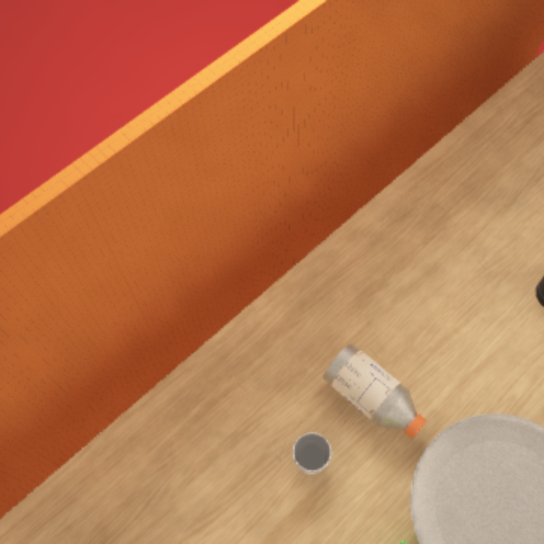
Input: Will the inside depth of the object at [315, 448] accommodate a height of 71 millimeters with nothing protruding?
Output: no
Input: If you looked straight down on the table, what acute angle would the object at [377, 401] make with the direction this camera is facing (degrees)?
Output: 44°
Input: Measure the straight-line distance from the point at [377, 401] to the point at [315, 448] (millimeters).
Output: 103 millimeters
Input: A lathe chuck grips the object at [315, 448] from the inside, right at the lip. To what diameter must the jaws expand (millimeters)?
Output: 44 millimeters
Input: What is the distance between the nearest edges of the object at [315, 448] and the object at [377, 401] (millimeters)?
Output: 61 millimeters
